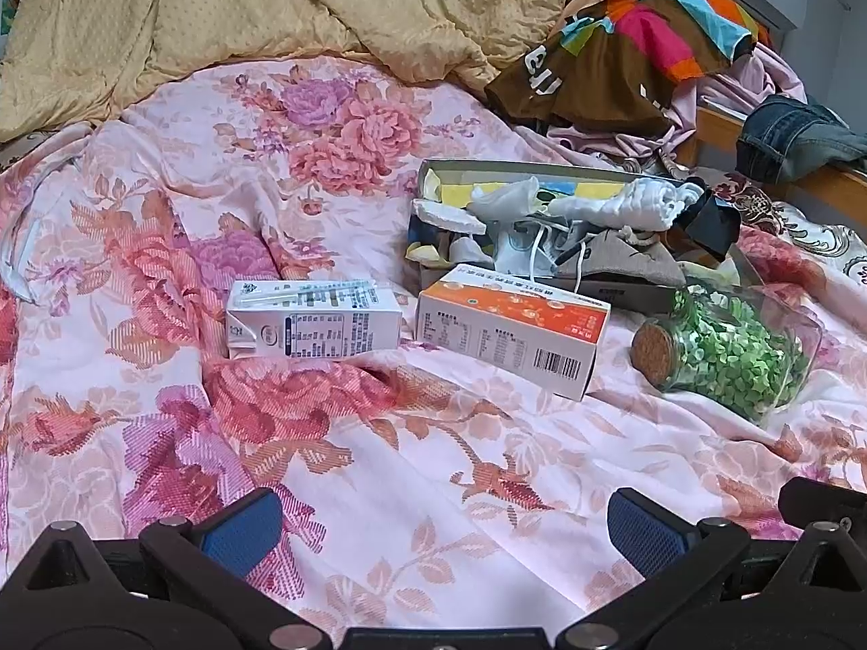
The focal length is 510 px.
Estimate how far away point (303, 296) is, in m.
0.321
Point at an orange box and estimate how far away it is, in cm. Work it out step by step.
Pixel: (542, 334)
Edge pixels: (419, 299), (595, 352)
Span in the image = √((595 − 419)² + (352 − 299)²) = 184 px
Actual span ≈ 12.6 cm
Distance from the camera = focal length × actual span ÷ span in the image = 510 × 12.6 ÷ 184 = 34.9 cm
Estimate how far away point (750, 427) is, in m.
0.323
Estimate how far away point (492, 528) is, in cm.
20.7
